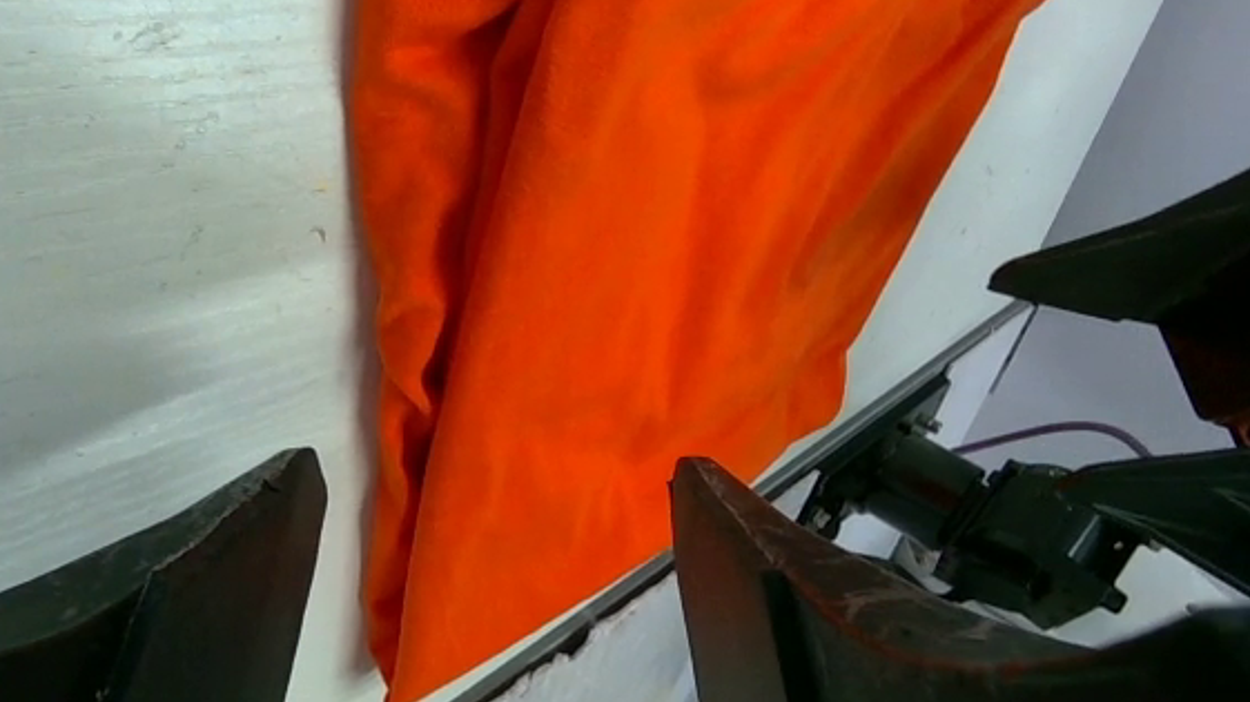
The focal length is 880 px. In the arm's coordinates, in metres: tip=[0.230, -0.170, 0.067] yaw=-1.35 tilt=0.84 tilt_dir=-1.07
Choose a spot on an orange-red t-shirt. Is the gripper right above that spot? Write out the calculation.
Orange-red t-shirt: at (676, 212)
Going straight down, the gripper lands at: (310, 346)
Error right in the image ≈ 0.096 m
Error up in the image ≈ 0.001 m
Image right, in the arm's axes = (cos(yaw), sin(yaw)) = (cos(-1.35), sin(-1.35)) = (0.219, -0.976)
Image up, in the arm's axes = (-sin(yaw), cos(yaw)) = (0.976, 0.219)
Move = error right · image right + error up · image up = 0.096 · (0.219, -0.976) + 0.001 · (0.976, 0.219) = (0.022, -0.093) m
Target = tip + move = (0.230, -0.170) + (0.022, -0.093) = (0.252, -0.263) m
Length of the move = √(0.022² + (-0.093)²) = 0.096 m
Lined up (within 0.02 m)? 0.096 ≥ 0.02, so no
